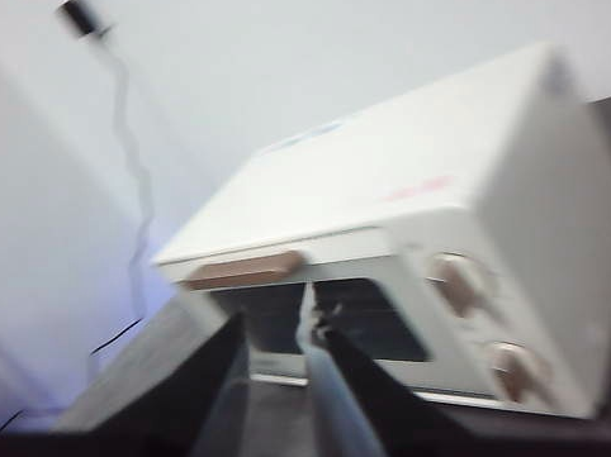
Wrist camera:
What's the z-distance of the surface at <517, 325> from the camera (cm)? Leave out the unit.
34.8

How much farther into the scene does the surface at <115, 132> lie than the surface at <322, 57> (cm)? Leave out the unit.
27.8

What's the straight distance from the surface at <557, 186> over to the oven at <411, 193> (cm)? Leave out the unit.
10.6

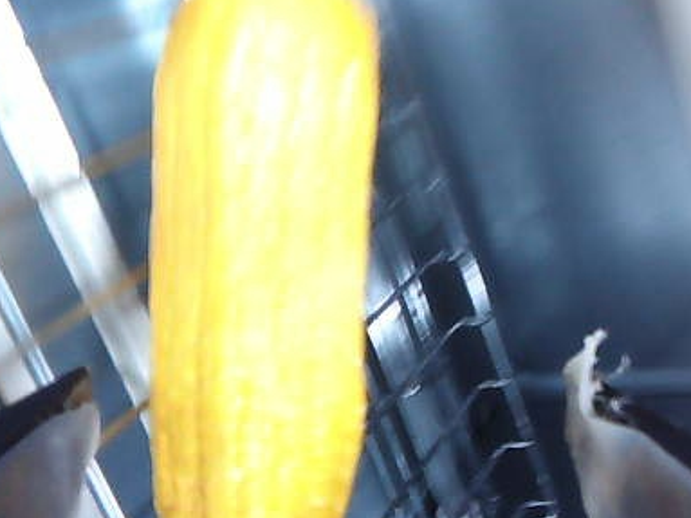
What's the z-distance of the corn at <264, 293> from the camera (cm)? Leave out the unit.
15.4

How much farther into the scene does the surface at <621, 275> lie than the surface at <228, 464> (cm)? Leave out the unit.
15.1

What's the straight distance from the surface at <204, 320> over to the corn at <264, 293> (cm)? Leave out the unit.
1.3

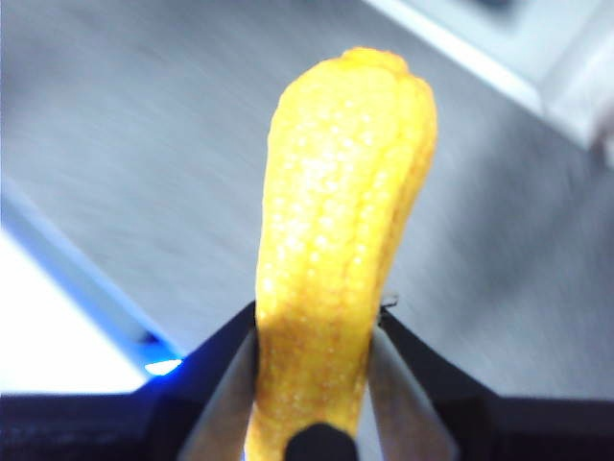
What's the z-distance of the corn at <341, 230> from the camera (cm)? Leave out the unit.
9.2

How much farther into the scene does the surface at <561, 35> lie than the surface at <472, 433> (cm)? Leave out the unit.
14.1

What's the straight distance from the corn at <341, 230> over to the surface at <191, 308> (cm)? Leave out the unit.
23.3

